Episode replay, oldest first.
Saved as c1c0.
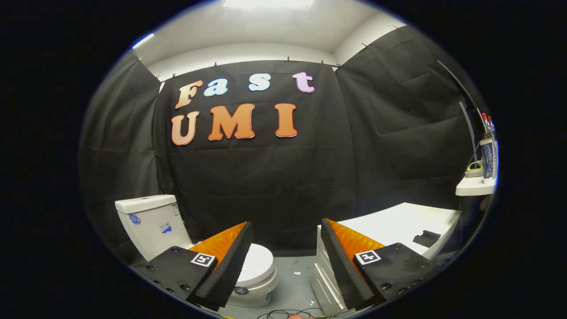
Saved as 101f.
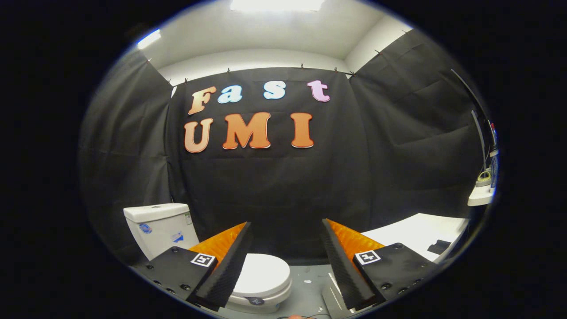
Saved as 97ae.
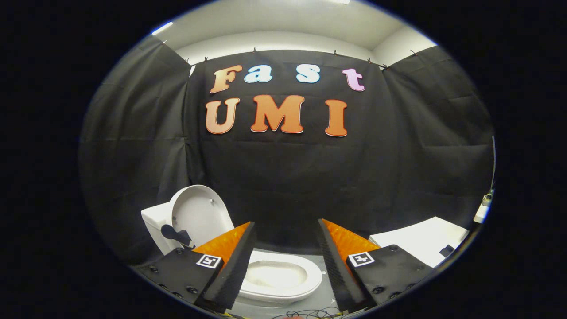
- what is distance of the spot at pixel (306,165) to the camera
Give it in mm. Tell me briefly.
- I'd estimate 1081 millimetres.
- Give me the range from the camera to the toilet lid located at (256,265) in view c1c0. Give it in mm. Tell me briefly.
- The toilet lid located at (256,265) in view c1c0 sits about 475 millimetres away.
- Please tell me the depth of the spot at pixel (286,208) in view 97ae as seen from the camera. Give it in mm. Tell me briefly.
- Somewhere near 1125 millimetres.
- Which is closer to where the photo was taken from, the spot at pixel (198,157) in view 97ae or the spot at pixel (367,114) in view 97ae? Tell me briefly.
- The closer one is the spot at pixel (367,114) in view 97ae.
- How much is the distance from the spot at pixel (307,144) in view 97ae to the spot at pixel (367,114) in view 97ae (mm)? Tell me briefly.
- 594 millimetres
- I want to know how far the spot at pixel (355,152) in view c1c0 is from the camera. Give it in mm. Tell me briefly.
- It's roughly 1159 millimetres from the lens.
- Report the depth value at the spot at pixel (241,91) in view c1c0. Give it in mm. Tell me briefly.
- 1116 millimetres or so.
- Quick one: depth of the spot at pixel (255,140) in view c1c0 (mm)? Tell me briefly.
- Around 1121 millimetres.
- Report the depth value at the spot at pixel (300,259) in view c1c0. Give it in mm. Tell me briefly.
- The camera is 1042 millimetres from the spot at pixel (300,259) in view c1c0.
